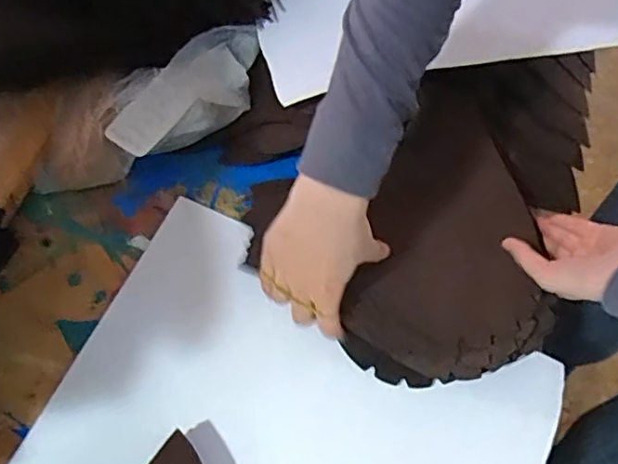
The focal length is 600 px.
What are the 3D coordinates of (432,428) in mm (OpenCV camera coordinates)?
(108, 172, 524)

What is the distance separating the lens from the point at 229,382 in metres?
0.520

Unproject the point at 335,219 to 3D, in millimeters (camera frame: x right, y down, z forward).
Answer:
(18, -9, 423)

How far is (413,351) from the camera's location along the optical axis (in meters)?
0.508

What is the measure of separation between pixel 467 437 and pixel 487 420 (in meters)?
0.023

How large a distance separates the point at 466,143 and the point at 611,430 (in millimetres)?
356

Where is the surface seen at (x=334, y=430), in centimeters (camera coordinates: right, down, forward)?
(2.2, 17.2, 51.6)

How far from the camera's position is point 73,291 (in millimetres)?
557

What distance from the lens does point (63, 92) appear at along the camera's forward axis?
1.949 feet

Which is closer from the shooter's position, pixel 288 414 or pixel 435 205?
pixel 288 414

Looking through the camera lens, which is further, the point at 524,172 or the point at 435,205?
the point at 524,172

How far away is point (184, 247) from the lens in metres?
0.558

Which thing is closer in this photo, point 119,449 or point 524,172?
point 119,449

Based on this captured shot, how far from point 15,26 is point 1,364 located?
12.14 inches

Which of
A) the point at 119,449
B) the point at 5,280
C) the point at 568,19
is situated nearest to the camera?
the point at 119,449

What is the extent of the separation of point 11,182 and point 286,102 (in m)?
0.270

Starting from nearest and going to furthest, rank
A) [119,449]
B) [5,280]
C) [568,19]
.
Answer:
[119,449] < [5,280] < [568,19]

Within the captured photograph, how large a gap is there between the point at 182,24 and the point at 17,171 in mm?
214

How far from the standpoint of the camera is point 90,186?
59.8cm

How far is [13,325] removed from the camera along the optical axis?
537 mm

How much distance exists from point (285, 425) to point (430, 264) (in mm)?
192

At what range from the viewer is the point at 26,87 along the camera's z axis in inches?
23.30

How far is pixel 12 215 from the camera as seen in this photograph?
57.1cm
